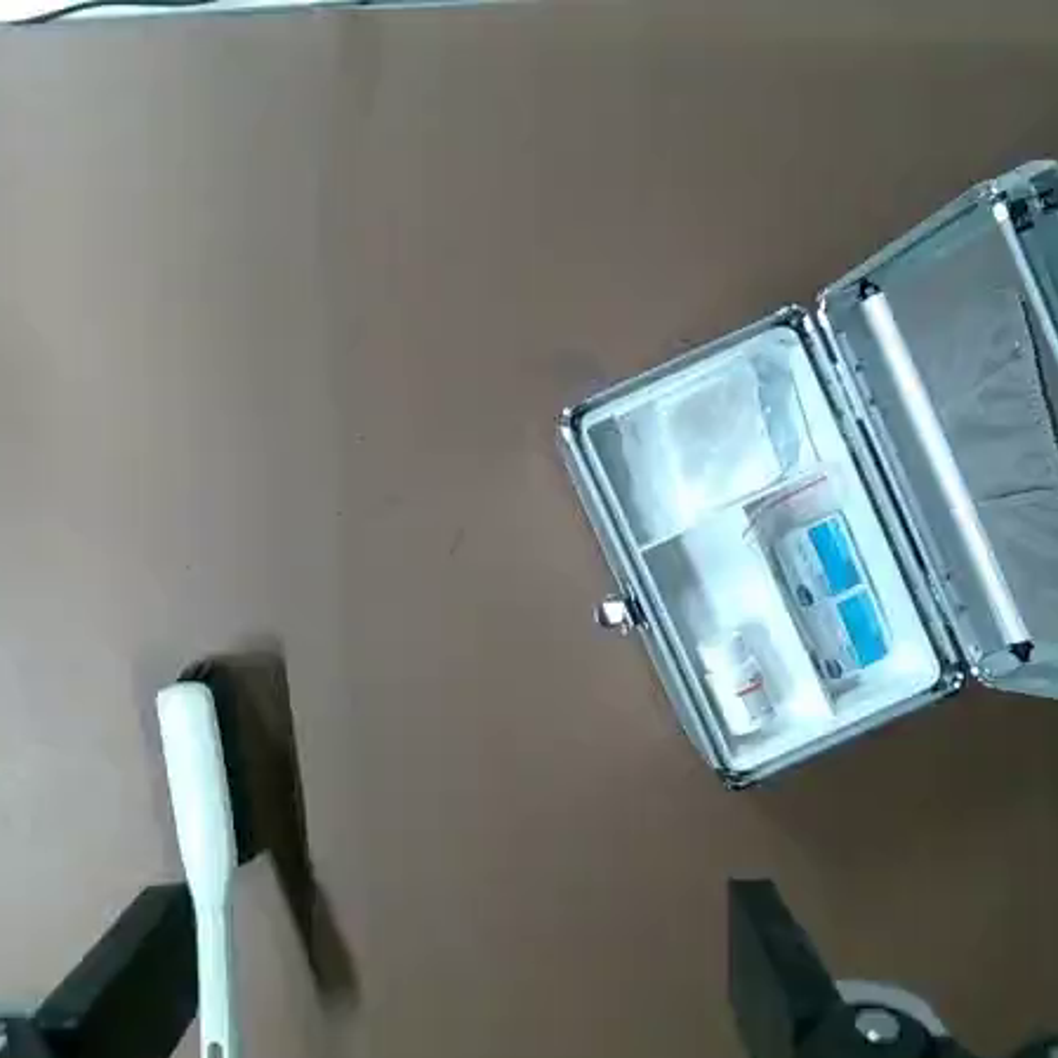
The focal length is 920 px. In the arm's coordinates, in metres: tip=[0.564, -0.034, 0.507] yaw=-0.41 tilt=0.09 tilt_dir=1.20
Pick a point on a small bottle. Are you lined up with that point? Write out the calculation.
Small bottle: pixel (734, 672)
Going straight down, the gripper lands at: (512, 625)
Error right in the picture ~ 0.135 m
Error up in the picture ~ -0.020 m
Picture right, in the arm's axes = (cos(yaw), sin(yaw)) = (cos(-0.41), sin(-0.41)) = (0.917, -0.399)
Picture up, in the arm's axes = (-sin(yaw), cos(yaw)) = (0.399, 0.917)
Move = error right * picture right + error up * picture up = 0.135 * (0.917, -0.399) + (-0.020) * (0.399, 0.917) = (0.116, -0.072) m
Goal = tip + move = (0.564, -0.034) + (0.116, -0.072) = (0.680, -0.106) m
Length of the move = sqrt(0.116**2 + (-0.072)**2) = 0.137 m
Lined up (within 0.02 m)? 0.137 >= 0.02, so no
